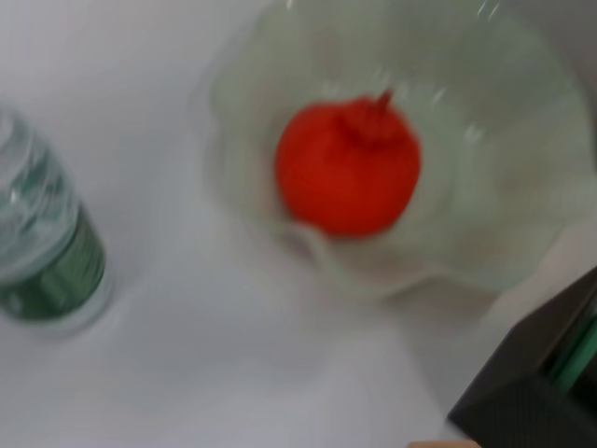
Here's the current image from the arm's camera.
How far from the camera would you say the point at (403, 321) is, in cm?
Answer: Approximately 32.4 centimetres.
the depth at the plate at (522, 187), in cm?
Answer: I'd say 34.3 centimetres.
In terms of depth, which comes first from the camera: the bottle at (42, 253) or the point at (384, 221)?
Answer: The bottle at (42, 253) is nearer.
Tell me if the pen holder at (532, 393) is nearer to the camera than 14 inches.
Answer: yes
